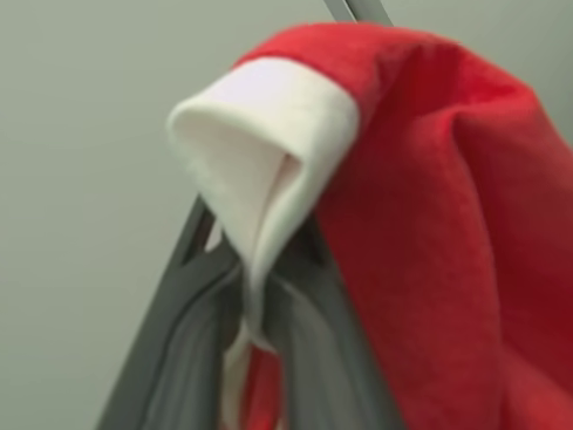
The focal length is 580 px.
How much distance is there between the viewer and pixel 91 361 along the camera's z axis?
54.6cm

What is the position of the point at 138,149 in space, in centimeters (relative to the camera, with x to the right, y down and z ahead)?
(-14.7, -6.7, 56.0)

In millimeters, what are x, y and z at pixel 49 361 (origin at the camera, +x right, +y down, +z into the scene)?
(-215, 134, 521)

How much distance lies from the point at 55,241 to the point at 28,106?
0.128m

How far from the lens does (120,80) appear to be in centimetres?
54.2

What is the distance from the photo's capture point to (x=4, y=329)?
493 mm

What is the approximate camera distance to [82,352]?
54.0 cm

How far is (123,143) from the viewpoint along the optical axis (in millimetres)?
549

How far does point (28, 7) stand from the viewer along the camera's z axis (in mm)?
480

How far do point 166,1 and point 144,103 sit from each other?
0.112 metres

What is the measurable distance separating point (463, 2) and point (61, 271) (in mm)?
690

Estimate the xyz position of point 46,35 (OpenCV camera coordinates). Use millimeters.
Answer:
(-220, -165, 492)

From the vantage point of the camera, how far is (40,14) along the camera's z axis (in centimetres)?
48.6

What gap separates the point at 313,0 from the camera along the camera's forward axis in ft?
2.252

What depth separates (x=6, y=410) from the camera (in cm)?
49.9
